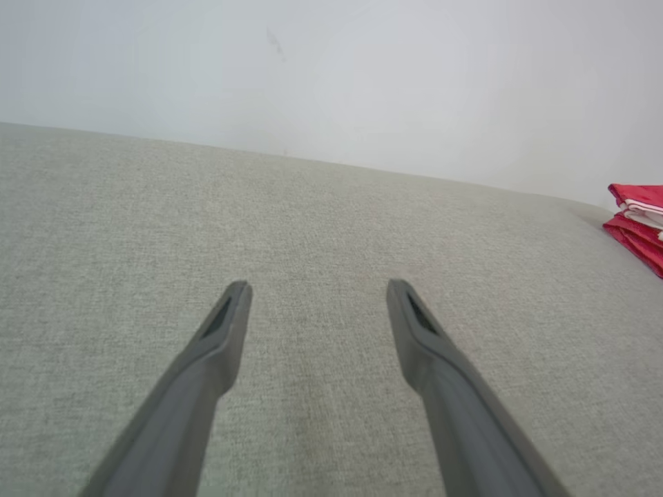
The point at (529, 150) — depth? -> About 0.685 metres
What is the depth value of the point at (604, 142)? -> About 0.723 metres
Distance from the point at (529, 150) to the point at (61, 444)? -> About 0.793 metres
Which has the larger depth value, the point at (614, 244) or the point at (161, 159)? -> The point at (614, 244)
